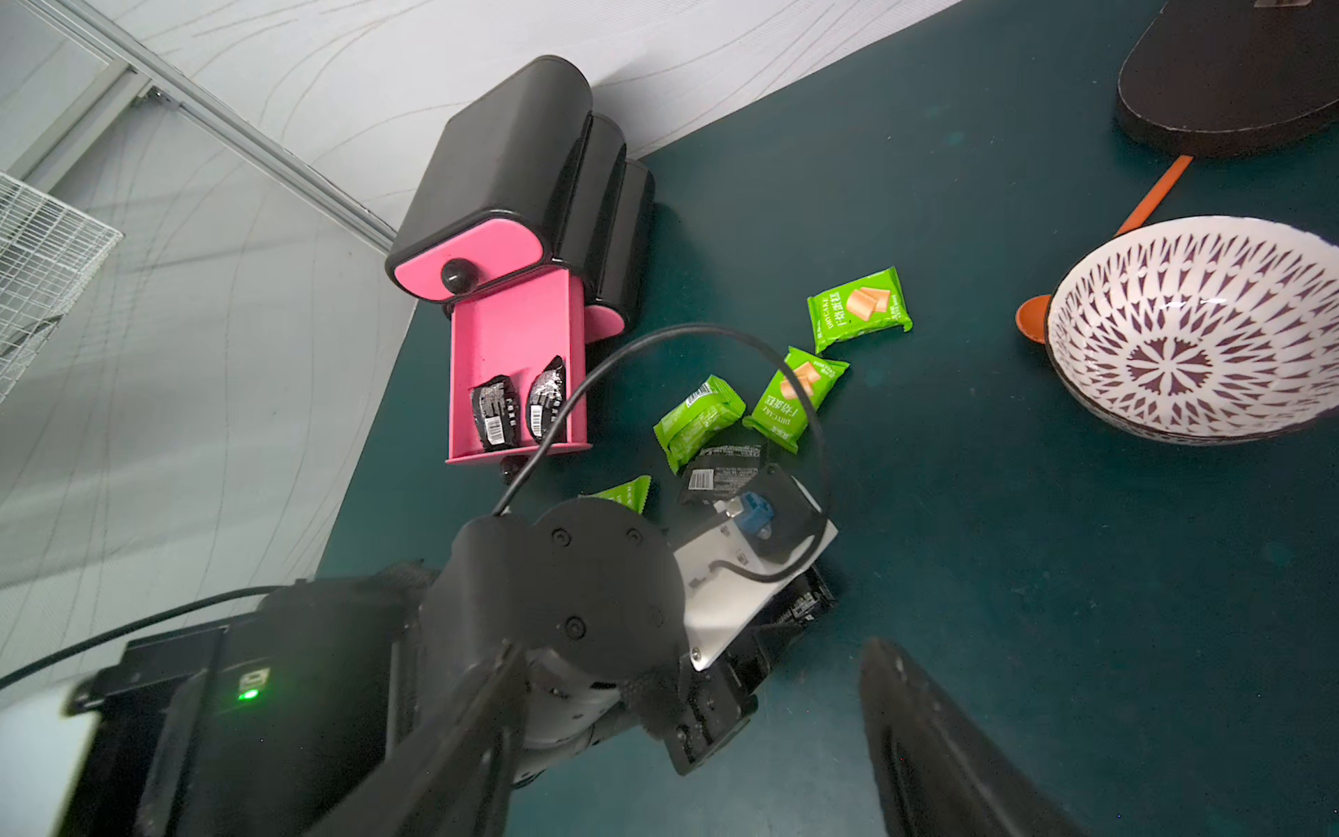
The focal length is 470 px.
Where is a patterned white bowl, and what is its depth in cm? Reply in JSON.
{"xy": [1192, 318], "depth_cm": 25.9}
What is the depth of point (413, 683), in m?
0.160
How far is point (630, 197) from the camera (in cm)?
54.5
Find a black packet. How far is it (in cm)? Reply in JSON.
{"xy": [495, 399], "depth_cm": 47.0}
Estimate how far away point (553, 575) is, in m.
0.159
